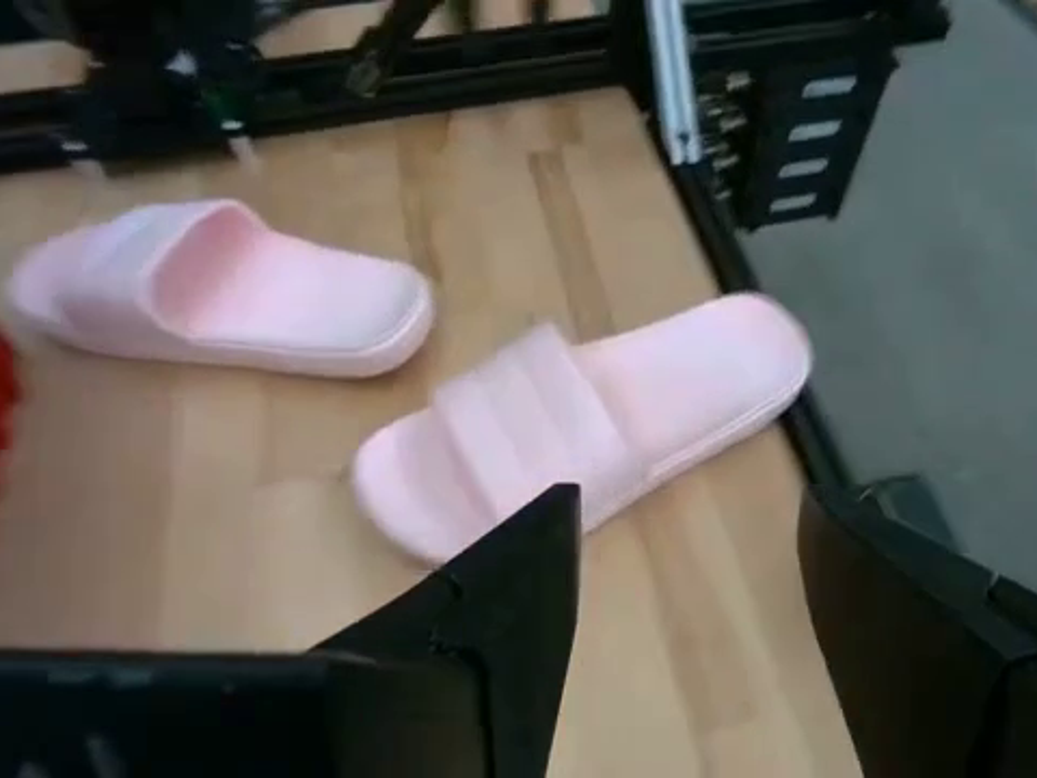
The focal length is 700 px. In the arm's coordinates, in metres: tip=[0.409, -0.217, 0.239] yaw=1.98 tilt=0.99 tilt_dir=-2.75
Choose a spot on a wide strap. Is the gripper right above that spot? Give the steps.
Wide strap: at (536, 433)
Spot straight below the gripper: (618, 771)
Error right in the picture ≈ -0.040 m
Error up in the picture ≈ 0.137 m
Picture right, in the arm's axes = (cos(yaw), sin(yaw)) = (cos(1.98), sin(1.98)) = (-0.398, 0.917)
Picture up, in the arm's axes = (-sin(yaw), cos(yaw)) = (-0.917, -0.398)
Move = error right × picture right + error up × picture up = -0.040 × (-0.398, 0.917) + 0.137 × (-0.917, -0.398) = (-0.110, -0.091) m
New position = tip + move = (0.409, -0.217) + (-0.110, -0.091) = (0.299, -0.308) m
Length of the move = √((-0.110)² + (-0.091)²) = 0.143 m
Lined up (within 0.02 m)? 0.143 ≥ 0.02, so no
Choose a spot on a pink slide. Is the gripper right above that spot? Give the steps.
Pink slide: at (597, 413)
Spot straight below the gripper: (618, 771)
Error right in the picture ≈ -0.011 m
Error up in the picture ≈ 0.144 m
Picture right, in the arm's axes = (cos(yaw), sin(yaw)) = (cos(1.98), sin(1.98)) = (-0.398, 0.917)
Picture up, in the arm's axes = (-sin(yaw), cos(yaw)) = (-0.917, -0.398)
Move = error right × picture right + error up × picture up = -0.011 × (-0.398, 0.917) + 0.144 × (-0.917, -0.398) = (-0.128, -0.067) m
New position = tip + move = (0.409, -0.217) + (-0.128, -0.067) = (0.281, -0.284) m
Length of the move = √((-0.128)² + (-0.067)²) = 0.144 m
Lined up (within 0.02 m)? 0.144 ≥ 0.02, so no
